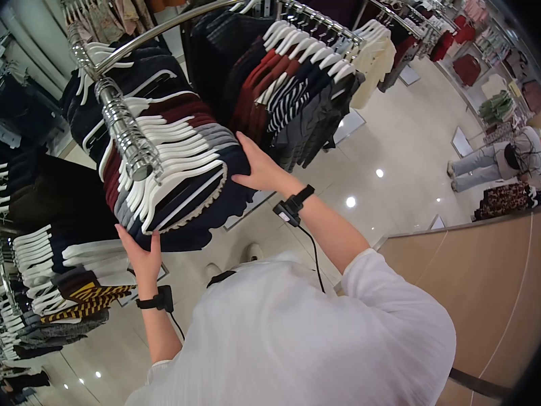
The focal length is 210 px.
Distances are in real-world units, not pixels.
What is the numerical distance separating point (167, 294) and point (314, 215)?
39.9cm

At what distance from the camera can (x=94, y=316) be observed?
0.680 meters

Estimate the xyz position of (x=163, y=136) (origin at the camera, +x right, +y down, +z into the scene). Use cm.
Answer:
(-23.5, -14.9, 40.1)

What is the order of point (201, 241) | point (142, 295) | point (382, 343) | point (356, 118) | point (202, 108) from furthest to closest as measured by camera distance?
point (356, 118), point (201, 241), point (202, 108), point (142, 295), point (382, 343)

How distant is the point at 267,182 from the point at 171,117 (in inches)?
11.32

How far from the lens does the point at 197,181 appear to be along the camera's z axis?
1.429ft

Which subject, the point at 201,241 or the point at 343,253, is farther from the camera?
the point at 201,241

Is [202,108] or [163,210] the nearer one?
[163,210]

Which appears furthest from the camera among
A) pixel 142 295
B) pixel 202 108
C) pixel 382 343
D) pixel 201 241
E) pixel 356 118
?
pixel 356 118

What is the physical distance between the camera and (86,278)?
428mm

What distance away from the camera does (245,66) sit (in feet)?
1.796

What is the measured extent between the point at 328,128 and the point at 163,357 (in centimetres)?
91.3

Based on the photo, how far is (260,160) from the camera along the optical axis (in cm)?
45.7

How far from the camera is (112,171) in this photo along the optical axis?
0.414m

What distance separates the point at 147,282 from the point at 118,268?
1.070 ft

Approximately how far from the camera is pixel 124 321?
1.211m

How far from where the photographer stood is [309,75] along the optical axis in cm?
49.7

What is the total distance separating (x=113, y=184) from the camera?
0.412 metres

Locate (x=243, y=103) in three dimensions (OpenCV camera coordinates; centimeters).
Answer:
(-8.3, -32.2, 61.4)

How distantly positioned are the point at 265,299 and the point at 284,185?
0.250 metres

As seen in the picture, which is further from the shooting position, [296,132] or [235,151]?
[296,132]

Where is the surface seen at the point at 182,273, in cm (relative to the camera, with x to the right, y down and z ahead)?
(-67.7, 55.3, 144.0)

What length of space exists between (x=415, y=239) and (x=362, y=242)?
952 mm
